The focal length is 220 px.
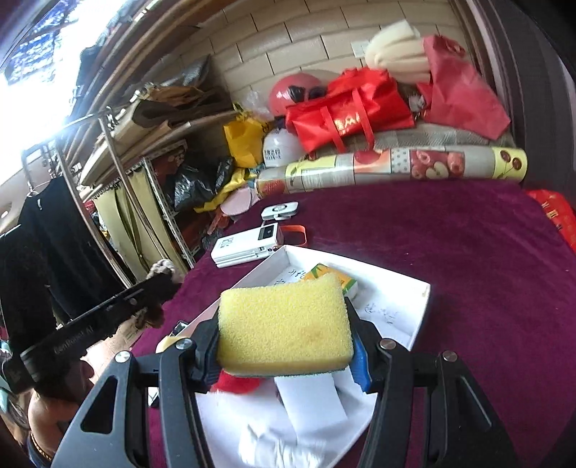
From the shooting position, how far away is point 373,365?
0.226ft

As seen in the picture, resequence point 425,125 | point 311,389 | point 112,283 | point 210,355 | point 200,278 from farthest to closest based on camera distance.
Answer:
point 112,283
point 425,125
point 200,278
point 311,389
point 210,355

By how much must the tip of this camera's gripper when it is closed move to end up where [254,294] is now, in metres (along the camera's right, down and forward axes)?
(-0.016, -0.013, -0.027)

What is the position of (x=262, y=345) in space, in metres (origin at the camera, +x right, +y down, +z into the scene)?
(-0.009, 0.042, 0.084)

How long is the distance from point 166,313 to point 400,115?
2.675 feet

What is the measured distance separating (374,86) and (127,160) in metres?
1.04

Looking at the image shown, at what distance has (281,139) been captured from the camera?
0.81 meters

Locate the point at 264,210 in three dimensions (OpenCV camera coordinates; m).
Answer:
(-0.060, -0.092, 0.600)

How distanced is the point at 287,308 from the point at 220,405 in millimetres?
213

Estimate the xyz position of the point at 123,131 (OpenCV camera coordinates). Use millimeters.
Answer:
(-602, -418, 577)

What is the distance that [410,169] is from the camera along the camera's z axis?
1.628ft

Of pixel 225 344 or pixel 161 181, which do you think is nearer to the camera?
pixel 225 344

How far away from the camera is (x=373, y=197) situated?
50.8 centimetres

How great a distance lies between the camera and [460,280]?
0.24 metres

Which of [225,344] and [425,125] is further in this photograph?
[425,125]

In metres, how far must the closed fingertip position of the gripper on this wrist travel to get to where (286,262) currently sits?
0.26

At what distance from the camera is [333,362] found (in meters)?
0.08

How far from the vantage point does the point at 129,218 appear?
1156 millimetres

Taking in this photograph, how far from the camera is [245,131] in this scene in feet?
2.74

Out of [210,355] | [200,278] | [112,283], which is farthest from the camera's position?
[112,283]

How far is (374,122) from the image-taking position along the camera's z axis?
549mm

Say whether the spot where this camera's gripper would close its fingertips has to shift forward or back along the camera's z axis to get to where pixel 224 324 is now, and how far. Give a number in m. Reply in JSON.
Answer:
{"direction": "back", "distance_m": 0.038}

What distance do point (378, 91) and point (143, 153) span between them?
3.178 ft

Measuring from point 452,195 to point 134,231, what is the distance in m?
1.58

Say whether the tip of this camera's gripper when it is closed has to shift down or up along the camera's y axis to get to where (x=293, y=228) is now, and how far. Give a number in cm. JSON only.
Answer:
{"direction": "up", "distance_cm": 7.0}

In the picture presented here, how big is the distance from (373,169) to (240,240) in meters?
0.39

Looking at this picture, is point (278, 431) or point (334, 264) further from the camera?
point (334, 264)
